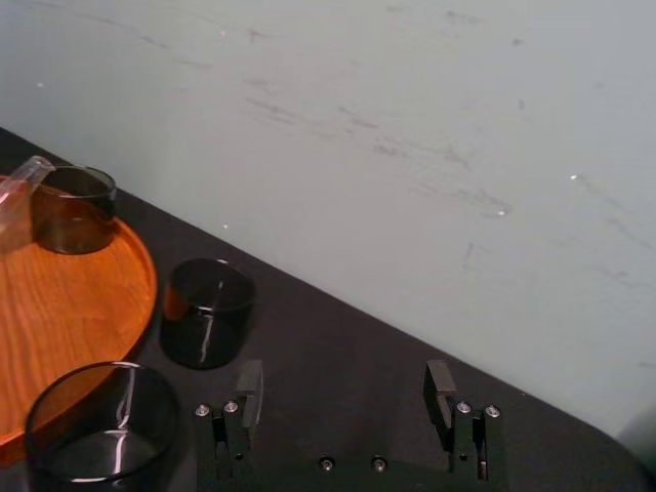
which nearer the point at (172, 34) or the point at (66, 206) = The point at (66, 206)
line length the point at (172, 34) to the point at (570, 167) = 41 cm
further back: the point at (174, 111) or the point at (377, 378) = The point at (174, 111)
